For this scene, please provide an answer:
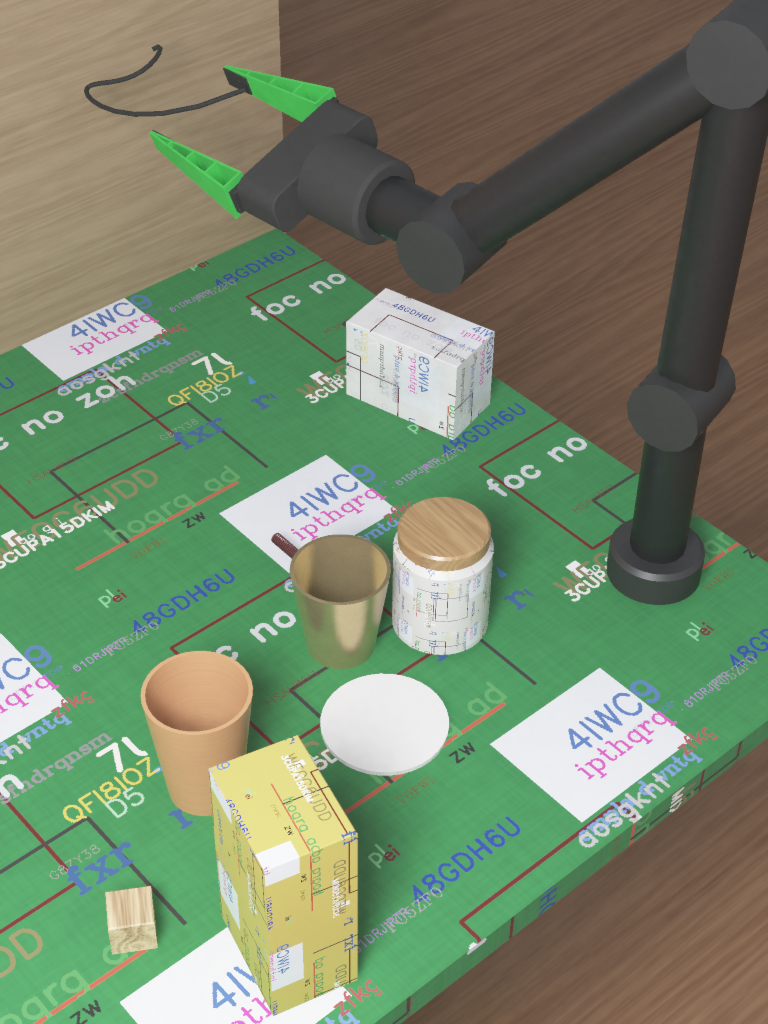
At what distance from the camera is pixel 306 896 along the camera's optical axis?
3.534 feet

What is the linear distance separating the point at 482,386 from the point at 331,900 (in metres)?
0.625

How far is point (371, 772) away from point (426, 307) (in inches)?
18.99

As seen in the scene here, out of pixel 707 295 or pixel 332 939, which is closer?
pixel 332 939

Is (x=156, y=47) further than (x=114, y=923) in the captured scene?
Yes

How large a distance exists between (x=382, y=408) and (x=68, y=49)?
0.424m

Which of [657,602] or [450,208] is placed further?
[657,602]

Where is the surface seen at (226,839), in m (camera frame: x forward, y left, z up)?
(1.112, 0.100, -0.209)

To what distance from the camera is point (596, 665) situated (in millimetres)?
1382

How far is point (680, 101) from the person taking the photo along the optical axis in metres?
1.141

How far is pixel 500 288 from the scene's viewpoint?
2.830 metres

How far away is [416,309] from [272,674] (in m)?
0.397

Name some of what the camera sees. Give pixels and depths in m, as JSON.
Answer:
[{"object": "box", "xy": [286, 873], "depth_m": 1.052}]

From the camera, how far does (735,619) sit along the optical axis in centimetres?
142.0

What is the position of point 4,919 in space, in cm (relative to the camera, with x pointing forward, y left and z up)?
(120.2, 26.2, -28.1)

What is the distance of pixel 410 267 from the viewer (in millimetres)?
1290

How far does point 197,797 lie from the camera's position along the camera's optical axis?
125.0 centimetres

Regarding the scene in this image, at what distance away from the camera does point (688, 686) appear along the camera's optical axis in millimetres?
1366
